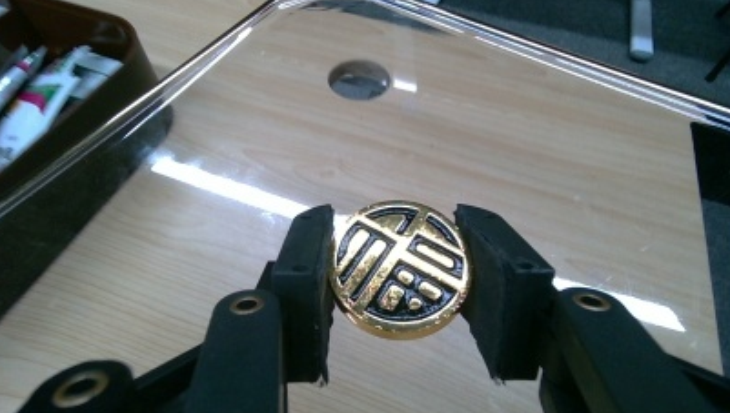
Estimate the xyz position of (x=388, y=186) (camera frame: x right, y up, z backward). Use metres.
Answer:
(0.016, 0.013, -0.264)

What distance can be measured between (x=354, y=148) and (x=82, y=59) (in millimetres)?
187

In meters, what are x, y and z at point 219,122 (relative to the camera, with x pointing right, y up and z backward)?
(-0.108, 0.062, -0.291)

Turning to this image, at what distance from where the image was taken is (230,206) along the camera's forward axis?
0.25m

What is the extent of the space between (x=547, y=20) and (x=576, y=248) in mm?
1599

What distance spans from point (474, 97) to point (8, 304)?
1.075ft

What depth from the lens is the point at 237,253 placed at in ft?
0.77

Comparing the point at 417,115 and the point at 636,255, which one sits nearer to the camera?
the point at 636,255

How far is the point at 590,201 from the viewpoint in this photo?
263 mm

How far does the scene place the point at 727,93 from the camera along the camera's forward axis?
1.34 metres

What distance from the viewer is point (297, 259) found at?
0.08 metres

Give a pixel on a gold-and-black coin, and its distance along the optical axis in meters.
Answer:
(399, 268), 0.087 meters

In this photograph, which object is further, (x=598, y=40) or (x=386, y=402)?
(x=598, y=40)

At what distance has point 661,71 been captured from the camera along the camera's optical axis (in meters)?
1.39

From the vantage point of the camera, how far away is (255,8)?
14.68 inches

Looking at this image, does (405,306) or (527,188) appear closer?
(405,306)

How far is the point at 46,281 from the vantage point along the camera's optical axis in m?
0.22

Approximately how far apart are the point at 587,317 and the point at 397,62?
305 mm
